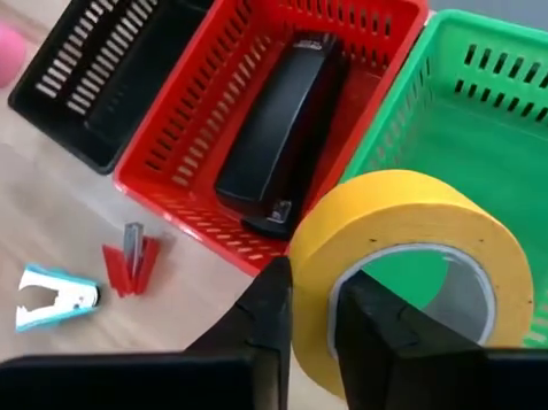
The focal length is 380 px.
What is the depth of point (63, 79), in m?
0.266
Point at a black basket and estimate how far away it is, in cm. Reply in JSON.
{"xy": [92, 79], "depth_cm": 28.1}
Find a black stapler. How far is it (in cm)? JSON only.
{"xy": [277, 131], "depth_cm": 18.5}
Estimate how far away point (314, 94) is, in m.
0.196
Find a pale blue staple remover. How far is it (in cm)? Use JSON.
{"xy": [55, 295], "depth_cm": 26.1}
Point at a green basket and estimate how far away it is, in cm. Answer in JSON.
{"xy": [547, 149], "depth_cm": 19.3}
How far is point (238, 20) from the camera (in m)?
0.222
